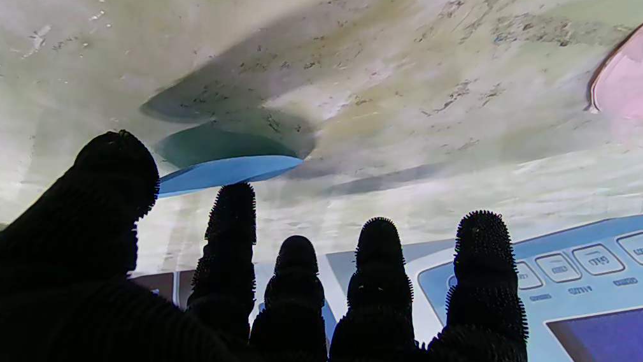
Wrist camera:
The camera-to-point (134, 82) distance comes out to 9.5 centimeters.
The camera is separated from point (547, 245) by 38.0 centimeters.
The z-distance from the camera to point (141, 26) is 7.9 centimeters.
